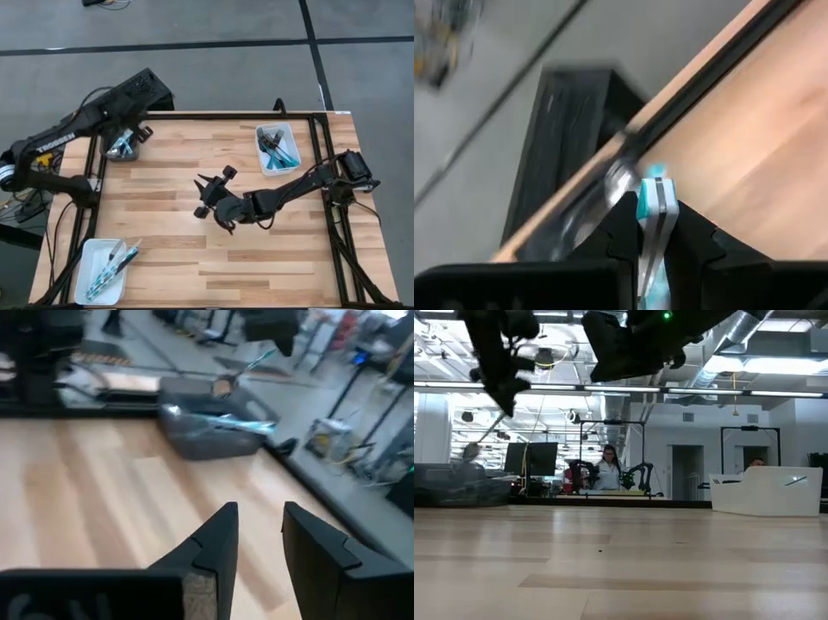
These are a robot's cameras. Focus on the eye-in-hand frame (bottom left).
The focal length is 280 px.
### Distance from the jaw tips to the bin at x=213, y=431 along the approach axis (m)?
About 0.342 m.

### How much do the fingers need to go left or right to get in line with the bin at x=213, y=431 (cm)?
Left by 4.8 cm.

